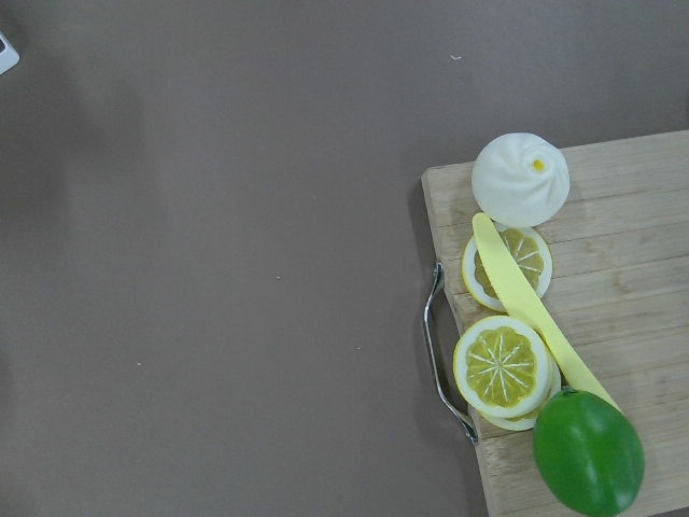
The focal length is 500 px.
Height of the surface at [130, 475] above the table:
0.000 m
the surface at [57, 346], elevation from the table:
0.000 m
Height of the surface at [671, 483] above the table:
0.015 m
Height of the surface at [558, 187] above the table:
0.051 m
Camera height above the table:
0.329 m
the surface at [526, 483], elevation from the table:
0.018 m
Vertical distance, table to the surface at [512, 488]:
0.018 m
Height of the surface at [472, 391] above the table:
0.033 m
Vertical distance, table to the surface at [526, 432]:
0.018 m
